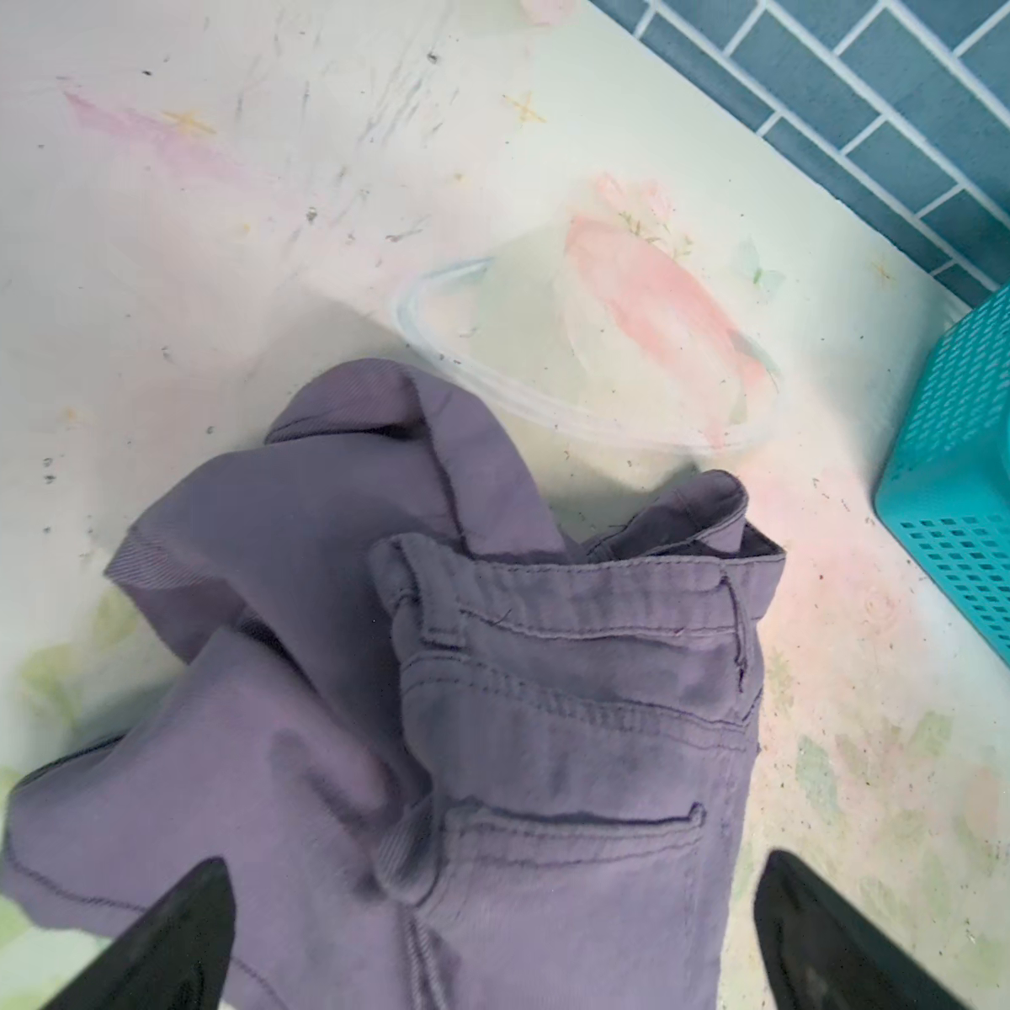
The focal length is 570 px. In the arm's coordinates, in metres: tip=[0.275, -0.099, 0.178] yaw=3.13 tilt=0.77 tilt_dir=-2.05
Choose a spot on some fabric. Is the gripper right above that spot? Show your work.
Fabric: pixel (449, 738)
Going straight down, the gripper lands at: (405, 807)
Error right in the picture ≈ 0.010 m
Error up in the picture ≈ 0.014 m
Picture right, in the arm's axes = (cos(yaw), sin(yaw)) = (cos(3.13), sin(3.13)) = (-1.000, 0.012)
Picture up, in the arm's axes = (-sin(yaw), cos(yaw)) = (-0.012, -1.000)
Move = error right × picture right + error up × picture up = 0.010 × (-1.000, 0.012) + 0.014 × (-0.012, -1.000) = (-0.010, -0.014) m
Goal = tip + move = (0.275, -0.099) + (-0.010, -0.014) = (0.265, -0.113) m
Length of the move = √((-0.010)² + (-0.014)²) = 0.017 m
Lined up (within 0.02 m)? 0.017 < 0.02, so yes
